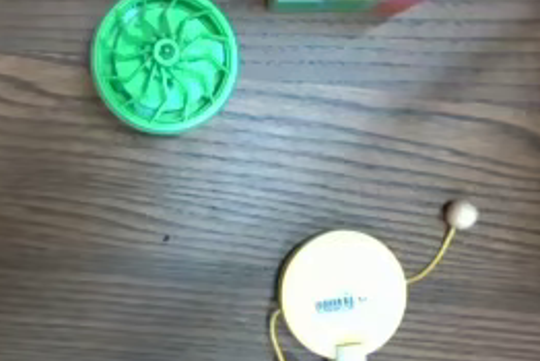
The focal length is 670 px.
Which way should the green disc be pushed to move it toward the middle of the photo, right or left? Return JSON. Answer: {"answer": "right"}
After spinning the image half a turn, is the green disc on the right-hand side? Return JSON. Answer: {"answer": "yes"}
